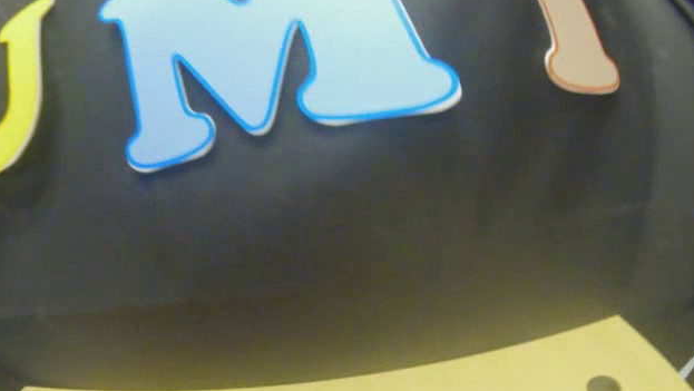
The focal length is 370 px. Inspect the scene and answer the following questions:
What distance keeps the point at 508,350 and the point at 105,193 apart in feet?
1.97

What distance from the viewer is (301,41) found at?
0.34 meters

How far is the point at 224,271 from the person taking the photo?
396mm

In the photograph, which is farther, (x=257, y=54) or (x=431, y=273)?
(x=431, y=273)

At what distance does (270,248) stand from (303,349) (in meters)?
0.17

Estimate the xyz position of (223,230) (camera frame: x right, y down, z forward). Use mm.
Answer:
(-139, 41, 386)

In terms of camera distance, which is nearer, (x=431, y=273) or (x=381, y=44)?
(x=381, y=44)

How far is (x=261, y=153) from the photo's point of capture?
0.37 meters

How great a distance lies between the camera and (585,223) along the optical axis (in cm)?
41.4

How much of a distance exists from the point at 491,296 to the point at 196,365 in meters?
0.43

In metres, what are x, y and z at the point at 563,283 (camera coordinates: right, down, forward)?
(0.315, 0.116, 0.432)

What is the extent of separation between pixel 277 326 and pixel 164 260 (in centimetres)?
17.4

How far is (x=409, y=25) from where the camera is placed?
348 mm

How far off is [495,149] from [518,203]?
7.8 centimetres

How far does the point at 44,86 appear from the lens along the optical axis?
1.115 feet

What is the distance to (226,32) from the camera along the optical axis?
0.34m

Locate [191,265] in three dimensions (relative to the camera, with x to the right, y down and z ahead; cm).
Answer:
(-18.7, 9.1, 39.3)

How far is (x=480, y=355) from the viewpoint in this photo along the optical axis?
17.26 inches

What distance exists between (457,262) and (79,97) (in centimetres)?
52.5

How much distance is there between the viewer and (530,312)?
1.443 ft

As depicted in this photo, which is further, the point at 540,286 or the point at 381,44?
the point at 540,286
